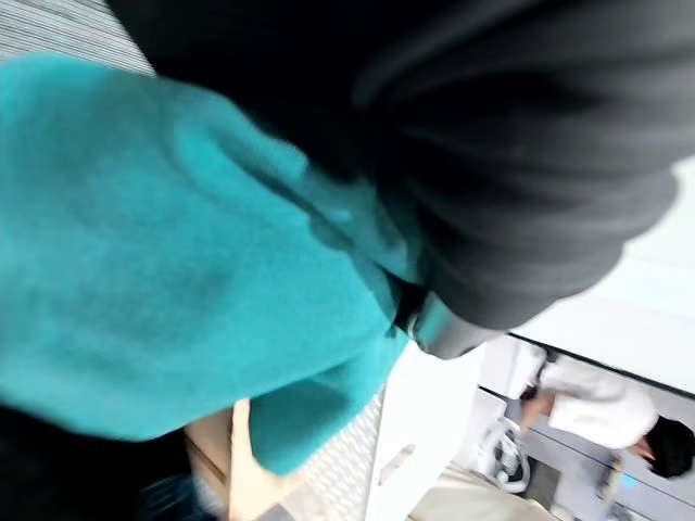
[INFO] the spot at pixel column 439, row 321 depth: 0.085 m
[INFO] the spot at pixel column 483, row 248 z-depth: 0.069 m
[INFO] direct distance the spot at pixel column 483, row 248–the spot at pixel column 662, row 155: 0.031 m
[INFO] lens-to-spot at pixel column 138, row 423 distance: 0.103 m
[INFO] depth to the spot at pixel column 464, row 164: 0.064 m
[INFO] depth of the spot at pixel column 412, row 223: 0.078 m
